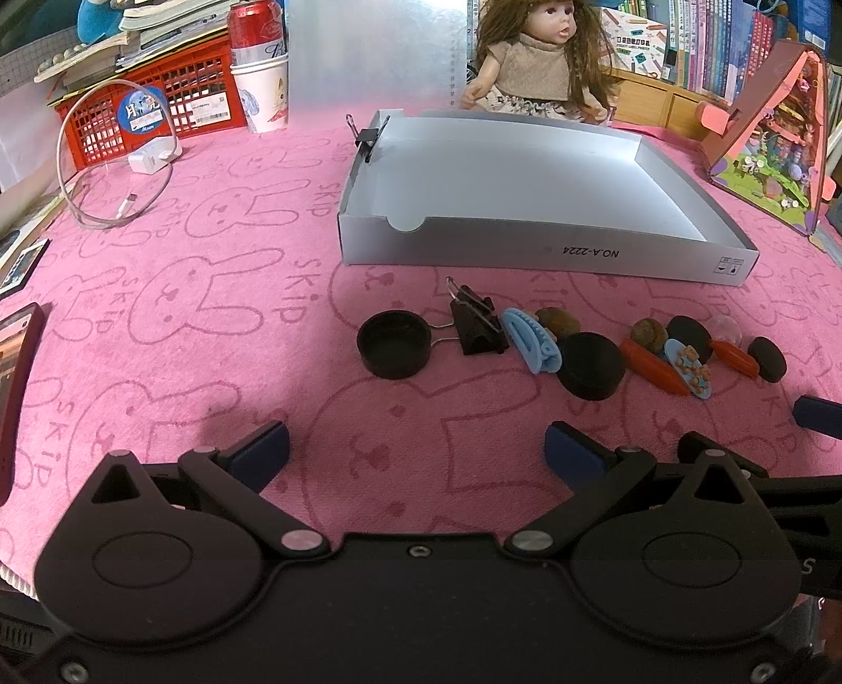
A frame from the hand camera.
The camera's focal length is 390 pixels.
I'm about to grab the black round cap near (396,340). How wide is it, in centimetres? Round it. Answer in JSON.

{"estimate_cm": 3}

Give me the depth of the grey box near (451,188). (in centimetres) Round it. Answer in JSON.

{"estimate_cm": 29}

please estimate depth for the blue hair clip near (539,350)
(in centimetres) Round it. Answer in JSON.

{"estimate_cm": 17}

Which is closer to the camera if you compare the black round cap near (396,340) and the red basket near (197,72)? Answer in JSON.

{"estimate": "black round cap"}

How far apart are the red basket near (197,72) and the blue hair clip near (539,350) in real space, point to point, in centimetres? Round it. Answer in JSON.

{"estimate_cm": 57}

